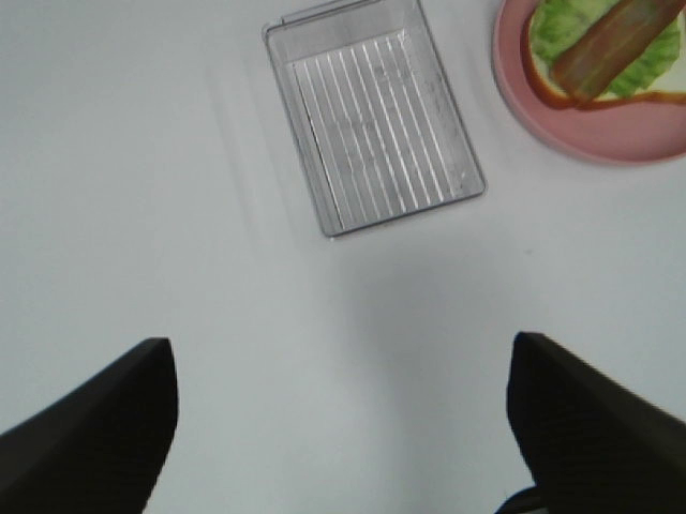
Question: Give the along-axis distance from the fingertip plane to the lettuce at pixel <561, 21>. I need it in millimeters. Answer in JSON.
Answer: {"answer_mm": 376}

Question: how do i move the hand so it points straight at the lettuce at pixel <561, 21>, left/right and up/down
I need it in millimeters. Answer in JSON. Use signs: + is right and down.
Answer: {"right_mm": 189, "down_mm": -80}

